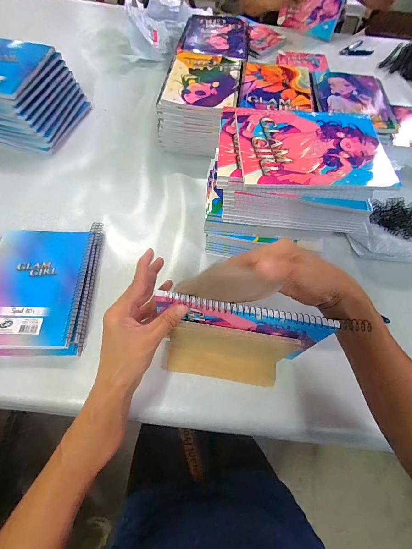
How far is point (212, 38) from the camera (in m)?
0.65
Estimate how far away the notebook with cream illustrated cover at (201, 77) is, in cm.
55.7
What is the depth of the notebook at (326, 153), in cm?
35.4
